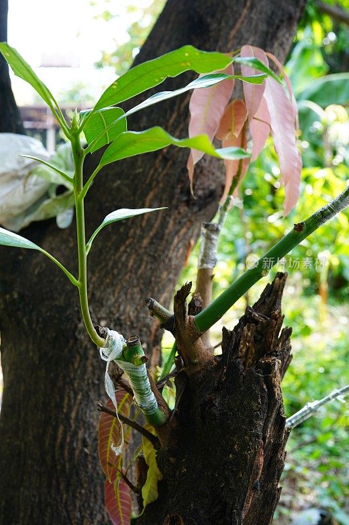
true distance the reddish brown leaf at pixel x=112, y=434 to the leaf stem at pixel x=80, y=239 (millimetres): 267
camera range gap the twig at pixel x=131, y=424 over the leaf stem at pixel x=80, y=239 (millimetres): 150
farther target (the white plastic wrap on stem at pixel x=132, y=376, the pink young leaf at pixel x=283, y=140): pink young leaf
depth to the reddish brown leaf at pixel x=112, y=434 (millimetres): 794
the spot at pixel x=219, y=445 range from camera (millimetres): 708
